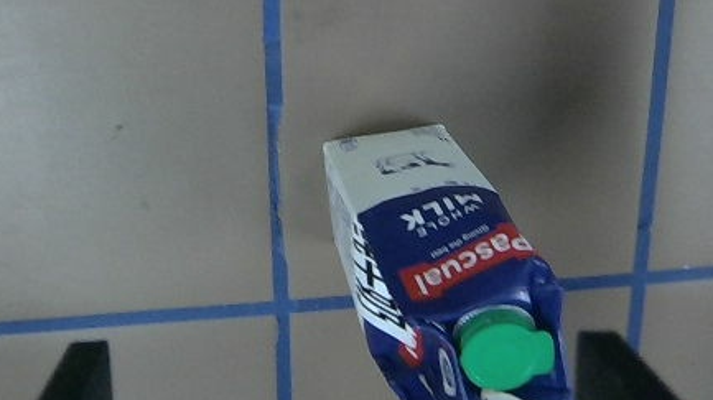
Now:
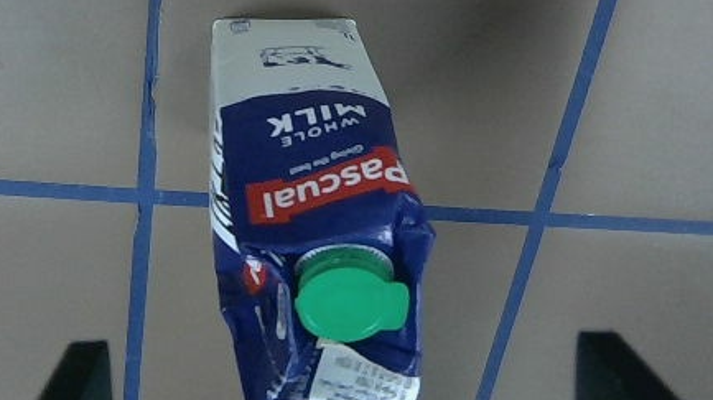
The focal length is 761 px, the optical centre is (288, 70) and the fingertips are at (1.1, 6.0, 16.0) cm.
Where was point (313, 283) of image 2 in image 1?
[472, 342]
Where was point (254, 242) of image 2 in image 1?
[418, 314]
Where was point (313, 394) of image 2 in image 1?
out of view
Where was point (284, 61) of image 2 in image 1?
[398, 168]
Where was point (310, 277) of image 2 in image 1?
[469, 338]
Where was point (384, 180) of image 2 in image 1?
[513, 250]
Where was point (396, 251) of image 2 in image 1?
[534, 306]
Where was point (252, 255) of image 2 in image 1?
[418, 326]
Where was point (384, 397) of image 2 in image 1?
out of view
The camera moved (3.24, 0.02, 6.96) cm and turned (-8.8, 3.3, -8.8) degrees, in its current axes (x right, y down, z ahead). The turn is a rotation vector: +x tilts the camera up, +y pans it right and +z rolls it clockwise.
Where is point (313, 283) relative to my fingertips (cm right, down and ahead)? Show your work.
In image 1: (472, 342)
Lens distortion: small
Corrected for the turn = (472, 342) rotated by (8.8, -3.3, 8.8) degrees = (387, 234)
Disparity in x = 387 - 313 = 74 px
Pixels from centre = 387 - 288 = 99 px
Depth = (focal length * move right - pixels from centre * move ahead) / disparity = (761 * 3.24 - 99 * 6.96) / 74 = (2465.64 - 689.04) / 74 = 1776.6 / 74 = 24.0 cm
Right of the camera = (x - centre x) * depth / focal length = (313 - 288) * 24.0 / 761 = 0.8 cm
Down from the camera = (y - centre y) * depth / focal length = (283 - 70) * 24.0 / 761 = 6.7 cm
Offset = (right, down, depth) - fingertips = (0.8, 6.7, 24.0) - (1.1, 6.0, 16.0) = (-0.3, 0.7, 8.0) cm
Between the fingers? no
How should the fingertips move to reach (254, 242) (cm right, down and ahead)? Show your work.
In image 1: (418, 314)
Lens distortion: small
Corrected for the turn = (418, 314) rotated by (8.8, -3.3, 8.8) degrees = (341, 202)
Disparity in x = 341 - 254 = 87 px
Pixels from centre = 341 - 288 = 53 px
Depth = (focal length * move right - pixels from centre * move ahead) / disparity = (761 * 3.24 - 53 * 6.96) / 87 = (2465.64 - 368.88) / 87 = 2096.76 / 87 = 24.1 cm
Right of the camera = (x - centre x) * depth / focal length = (254 - 288) * 24.1 / 761 = -1.1 cm
Down from the camera = (y - centre y) * depth / focal length = (242 - 70) * 24.1 / 761 = 5.4 cm
Offset = (right, down, depth) - fingertips = (-1.1, 5.4, 24.1) - (1.1, 6.0, 16.0) = (-2.2, -0.6, 8.1) cm
Between the fingers? no
